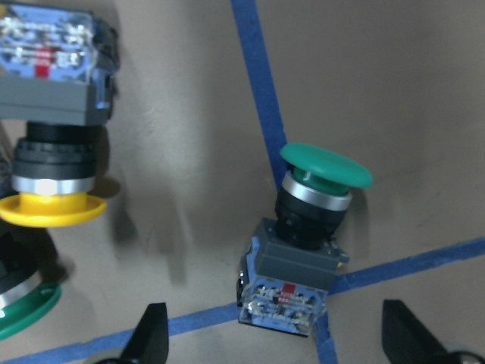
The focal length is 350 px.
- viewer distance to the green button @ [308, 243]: 15 cm
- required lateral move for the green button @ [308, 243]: right
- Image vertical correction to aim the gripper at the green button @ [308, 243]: up
